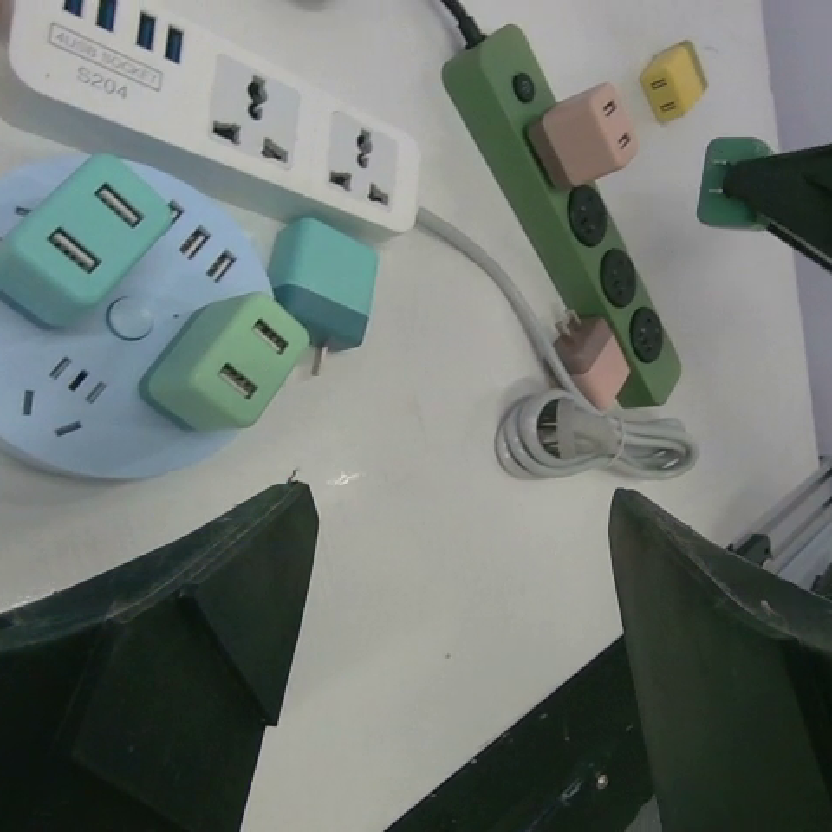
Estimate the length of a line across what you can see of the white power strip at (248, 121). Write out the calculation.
Physical span ≈ 15.6 cm
Opposite edges: (9, 36), (419, 183)
Span in pixels = √((419 - 9)² + (183 - 36)²) = 436 px
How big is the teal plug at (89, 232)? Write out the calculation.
Physical span ≈ 5.0 cm
Opposite edges: (16, 306), (141, 181)
Span in pixels = √((141 - 16)² + (306 - 181)²) = 177 px
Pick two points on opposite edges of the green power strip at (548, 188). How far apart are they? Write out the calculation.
Physical span ≈ 24.0 cm
Opposite edges: (477, 46), (656, 404)
Span in pixels = √((656 - 477)² + (404 - 46)²) = 400 px
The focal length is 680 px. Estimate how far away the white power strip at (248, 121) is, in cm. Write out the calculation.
Depth = focal length · physical span / span in pixels = 680 · 15.6 / 436 = 24.3 cm
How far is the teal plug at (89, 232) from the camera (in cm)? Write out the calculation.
Depth = focal length · physical span / span in pixels = 680 · 5.0 / 177 = 19.2 cm
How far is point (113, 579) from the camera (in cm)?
9.0
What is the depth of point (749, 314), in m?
0.613
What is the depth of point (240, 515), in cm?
11.8
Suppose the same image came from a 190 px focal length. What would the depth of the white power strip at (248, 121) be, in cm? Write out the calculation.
Depth = focal length · physical span / span in pixels = 190 · 15.6 / 436 = 6.8 cm
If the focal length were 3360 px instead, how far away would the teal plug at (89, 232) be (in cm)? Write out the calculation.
Depth = focal length · physical span / span in pixels = 3360 · 5.0 / 177 = 94.9 cm
